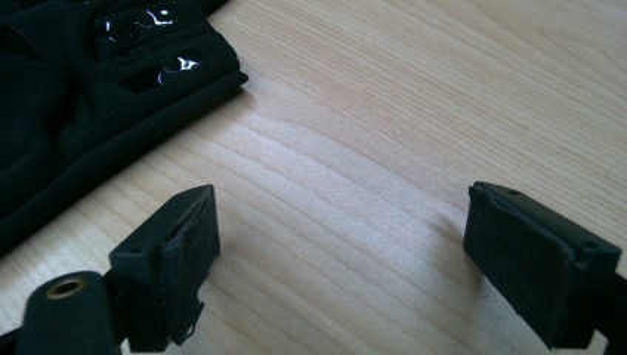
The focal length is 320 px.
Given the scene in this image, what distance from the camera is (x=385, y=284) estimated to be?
0.10m

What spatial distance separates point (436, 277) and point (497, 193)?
0.04m

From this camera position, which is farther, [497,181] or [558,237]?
[497,181]

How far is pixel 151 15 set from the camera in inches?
5.09

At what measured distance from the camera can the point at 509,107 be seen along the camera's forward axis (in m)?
0.13

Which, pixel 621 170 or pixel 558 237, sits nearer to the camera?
pixel 558 237

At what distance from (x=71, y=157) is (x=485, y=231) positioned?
13.0 cm

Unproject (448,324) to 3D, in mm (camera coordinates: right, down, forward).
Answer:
(40, 43, 94)

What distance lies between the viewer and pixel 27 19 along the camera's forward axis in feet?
0.38

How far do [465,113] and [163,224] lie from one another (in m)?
0.12

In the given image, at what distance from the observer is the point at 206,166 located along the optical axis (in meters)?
0.12

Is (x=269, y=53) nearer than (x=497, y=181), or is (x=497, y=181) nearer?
(x=497, y=181)

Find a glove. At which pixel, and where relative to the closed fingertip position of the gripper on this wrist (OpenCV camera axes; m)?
(95,96), offset (-0.086, -0.035, 0.001)

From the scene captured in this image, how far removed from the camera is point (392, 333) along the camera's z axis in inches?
3.65

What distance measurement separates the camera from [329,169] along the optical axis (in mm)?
117

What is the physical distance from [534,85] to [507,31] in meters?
0.03

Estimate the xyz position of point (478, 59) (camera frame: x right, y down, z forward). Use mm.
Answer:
(73, -52, 141)

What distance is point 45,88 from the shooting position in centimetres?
11.2
